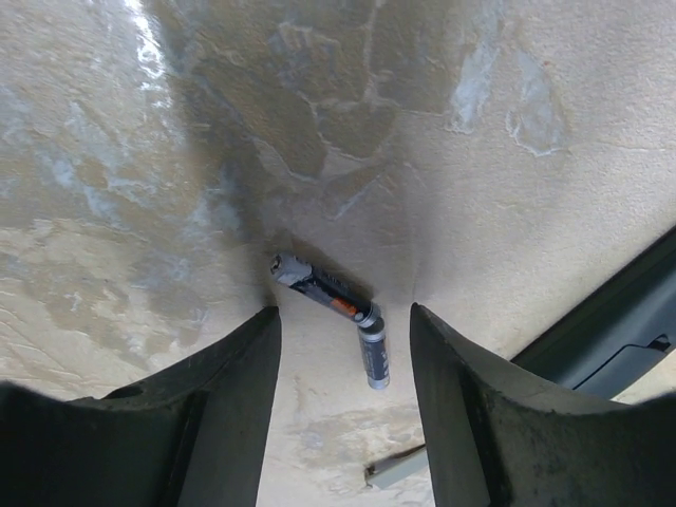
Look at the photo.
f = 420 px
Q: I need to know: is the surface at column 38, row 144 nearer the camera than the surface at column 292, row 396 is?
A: yes
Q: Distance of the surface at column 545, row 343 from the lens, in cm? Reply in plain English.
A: Relative to the camera, the surface at column 545, row 343 sits at a depth of 17.9 cm.
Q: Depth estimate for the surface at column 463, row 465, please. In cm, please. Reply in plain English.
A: The distance from the camera to the surface at column 463, row 465 is 7.8 cm.
